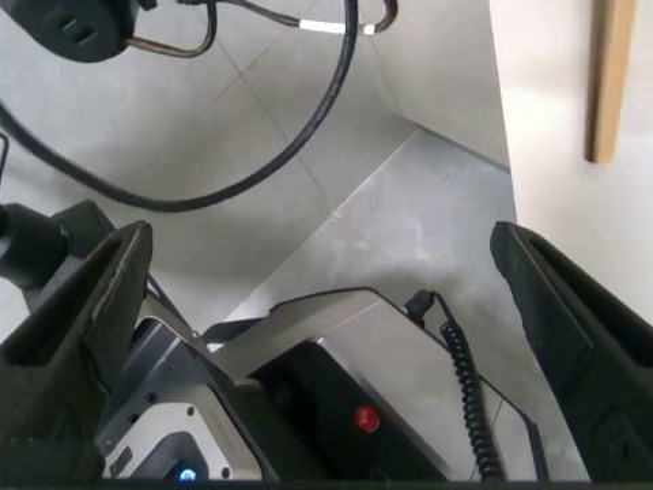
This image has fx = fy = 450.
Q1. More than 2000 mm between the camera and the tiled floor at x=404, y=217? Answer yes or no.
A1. no

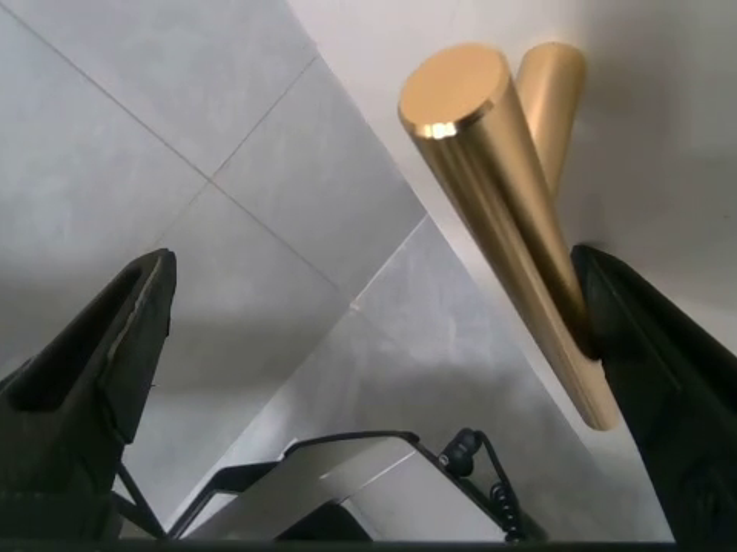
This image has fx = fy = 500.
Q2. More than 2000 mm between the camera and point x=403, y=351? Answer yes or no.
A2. no

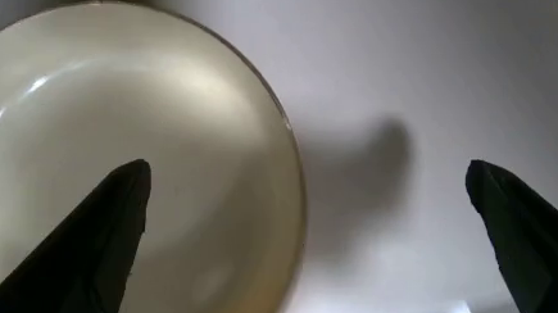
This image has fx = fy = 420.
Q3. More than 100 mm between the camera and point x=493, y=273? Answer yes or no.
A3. yes

